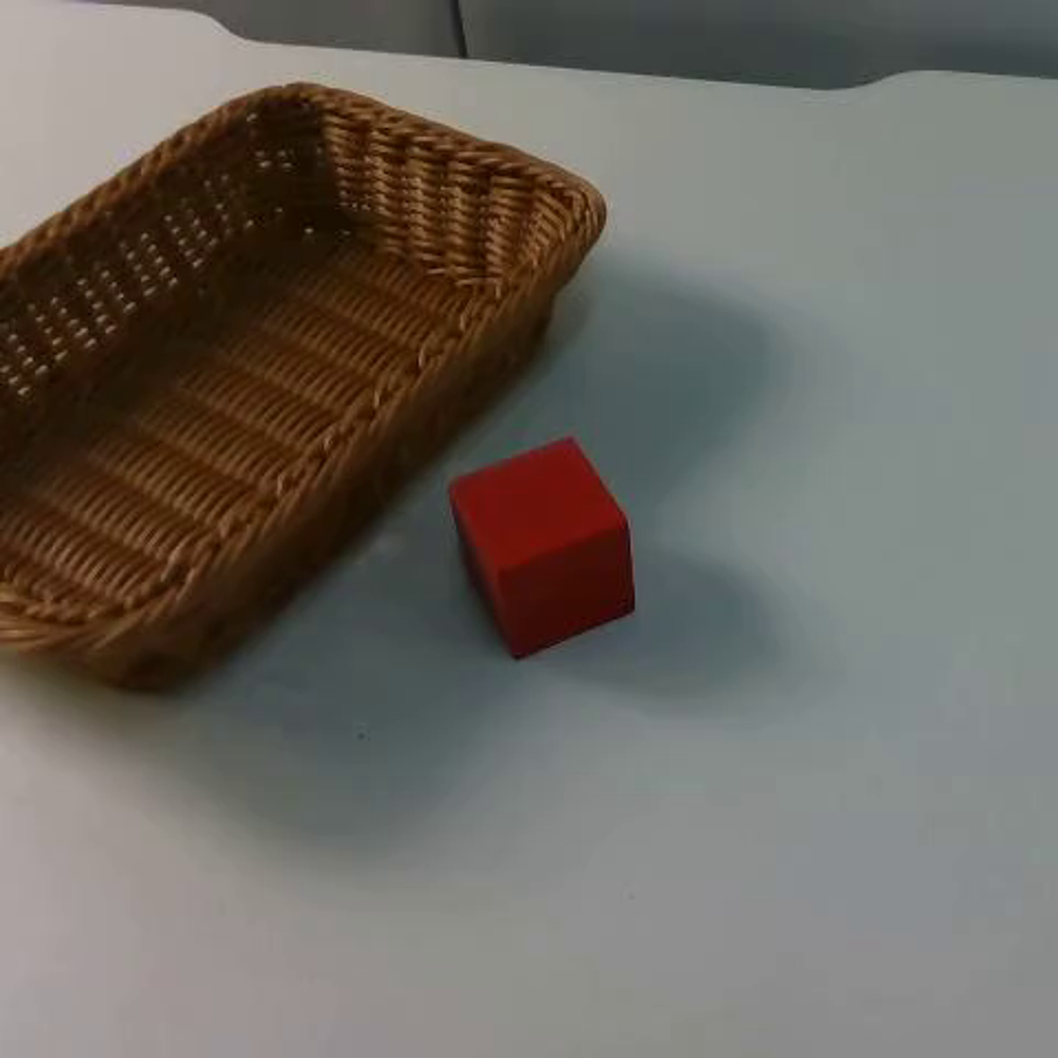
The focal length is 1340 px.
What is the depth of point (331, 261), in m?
0.640
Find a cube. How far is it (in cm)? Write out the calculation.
Position in the image: (543, 543)
Opposite edges: (512, 458), (583, 634)
Size in the image = √((583 − 512)² + (634 − 458)²) = 190 px
Real size ≈ 6.9 cm
Depth = focal length × real size / size in the image = 1340 × 6.9 / 190 = 48.7 cm
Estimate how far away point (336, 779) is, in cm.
45.6
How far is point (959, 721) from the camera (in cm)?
47.3
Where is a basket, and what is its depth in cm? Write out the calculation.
Position in the image: (444, 168)
Opposite edges: (79, 197), (386, 504)
Size in the image = √((386 − 79)² + (504 − 197)²) = 434 px
Real size ≈ 18.6 cm
Depth = focal length × real size / size in the image = 1340 × 18.6 / 434 = 57.4 cm
